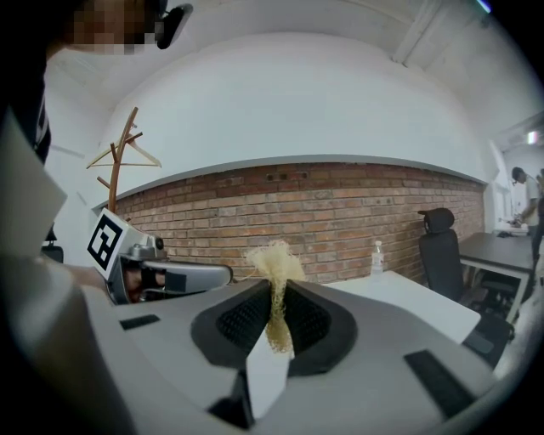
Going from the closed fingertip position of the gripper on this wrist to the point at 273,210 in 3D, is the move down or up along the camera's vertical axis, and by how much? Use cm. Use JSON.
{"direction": "up", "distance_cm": 8.8}

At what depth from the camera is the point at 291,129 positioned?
55.4 cm

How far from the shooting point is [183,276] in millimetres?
108

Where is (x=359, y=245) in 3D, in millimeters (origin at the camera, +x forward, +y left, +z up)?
(654, -482, -165)

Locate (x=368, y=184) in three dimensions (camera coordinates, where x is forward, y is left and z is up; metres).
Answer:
(0.660, -0.558, 0.192)

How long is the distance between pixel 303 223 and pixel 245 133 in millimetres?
560

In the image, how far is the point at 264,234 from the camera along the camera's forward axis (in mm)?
693

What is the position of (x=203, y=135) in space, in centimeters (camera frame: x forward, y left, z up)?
(58.8, 40.3, 45.4)

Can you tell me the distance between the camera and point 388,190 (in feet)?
2.13

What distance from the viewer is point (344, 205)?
2.191 feet

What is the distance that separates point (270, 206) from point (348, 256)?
0.53 meters

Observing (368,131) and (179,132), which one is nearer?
(368,131)

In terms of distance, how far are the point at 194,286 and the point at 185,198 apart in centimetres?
82.8

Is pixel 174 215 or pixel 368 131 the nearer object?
pixel 368 131

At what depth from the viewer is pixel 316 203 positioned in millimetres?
679

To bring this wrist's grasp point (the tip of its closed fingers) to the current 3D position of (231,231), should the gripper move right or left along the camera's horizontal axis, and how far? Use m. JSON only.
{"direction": "left", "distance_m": 0.246}

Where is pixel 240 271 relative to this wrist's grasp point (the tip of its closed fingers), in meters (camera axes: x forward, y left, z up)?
(0.589, 0.200, -0.267)

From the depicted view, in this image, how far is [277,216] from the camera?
69.2 cm

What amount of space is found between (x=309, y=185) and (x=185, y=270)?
67.9 cm

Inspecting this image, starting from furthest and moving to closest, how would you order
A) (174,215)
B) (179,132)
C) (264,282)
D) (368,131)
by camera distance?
(174,215) → (179,132) → (368,131) → (264,282)

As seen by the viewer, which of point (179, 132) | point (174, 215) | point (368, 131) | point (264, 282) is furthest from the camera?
point (174, 215)

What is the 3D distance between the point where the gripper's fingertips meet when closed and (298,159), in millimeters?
604

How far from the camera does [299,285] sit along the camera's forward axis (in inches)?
3.65

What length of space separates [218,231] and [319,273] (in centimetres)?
62.8

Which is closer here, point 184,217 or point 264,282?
point 264,282

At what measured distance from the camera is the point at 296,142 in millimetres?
551

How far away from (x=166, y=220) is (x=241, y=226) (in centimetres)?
58.7
